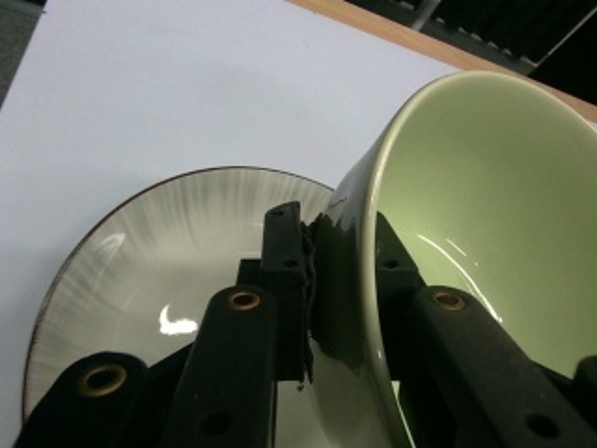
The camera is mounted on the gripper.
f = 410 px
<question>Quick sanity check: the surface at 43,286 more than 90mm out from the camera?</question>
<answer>yep</answer>
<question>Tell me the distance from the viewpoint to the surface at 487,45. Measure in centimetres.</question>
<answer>around 210.1cm</answer>
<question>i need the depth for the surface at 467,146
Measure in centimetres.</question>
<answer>around 16.3cm</answer>
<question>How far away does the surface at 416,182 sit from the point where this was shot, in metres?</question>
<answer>around 0.169m</answer>
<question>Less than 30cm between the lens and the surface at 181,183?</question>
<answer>yep</answer>
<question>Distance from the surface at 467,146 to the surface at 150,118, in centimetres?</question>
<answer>around 16.2cm</answer>
